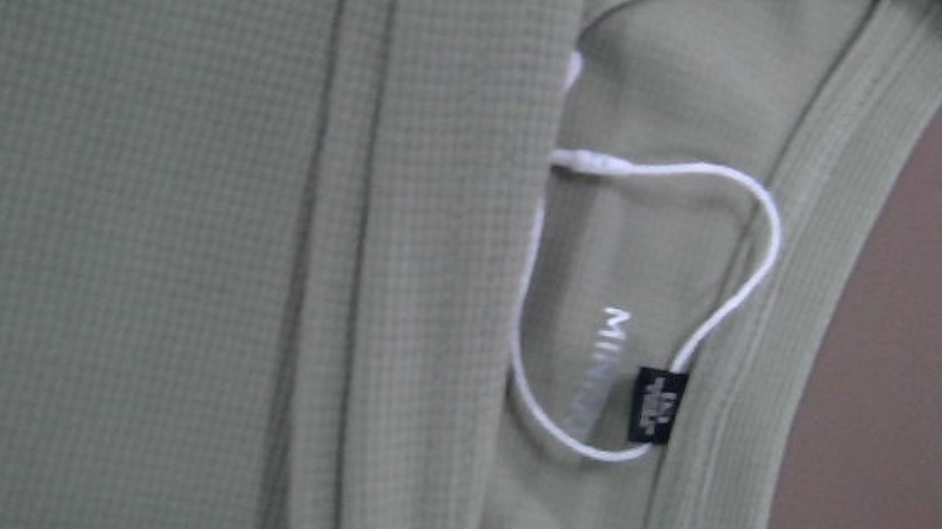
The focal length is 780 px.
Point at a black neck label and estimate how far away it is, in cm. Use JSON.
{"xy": [659, 388], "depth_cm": 15.0}
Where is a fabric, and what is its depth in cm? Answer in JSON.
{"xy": [240, 508], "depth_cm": 13.7}
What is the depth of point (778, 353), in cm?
15.3
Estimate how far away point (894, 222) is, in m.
0.15
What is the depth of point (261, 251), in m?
0.13
